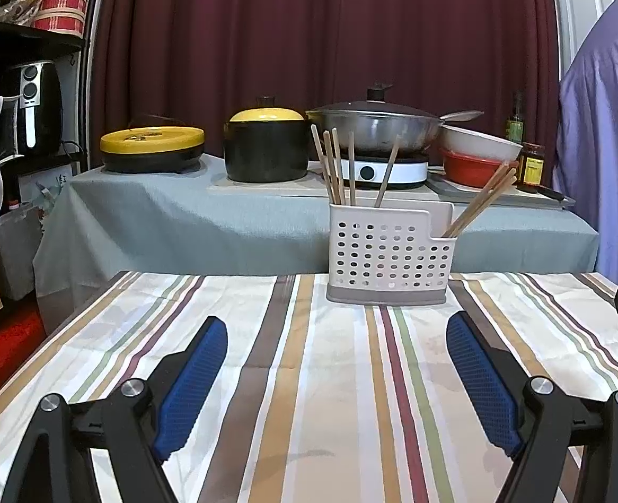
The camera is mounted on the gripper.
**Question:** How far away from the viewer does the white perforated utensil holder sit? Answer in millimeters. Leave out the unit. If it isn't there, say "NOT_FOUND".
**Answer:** 444

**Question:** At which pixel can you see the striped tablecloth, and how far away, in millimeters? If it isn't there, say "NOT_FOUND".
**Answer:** column 332, row 408, 288 millimeters

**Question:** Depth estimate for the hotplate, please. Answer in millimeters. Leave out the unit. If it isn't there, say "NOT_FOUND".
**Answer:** 656

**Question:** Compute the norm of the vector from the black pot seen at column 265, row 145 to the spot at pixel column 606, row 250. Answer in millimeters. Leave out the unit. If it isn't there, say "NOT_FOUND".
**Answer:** 898

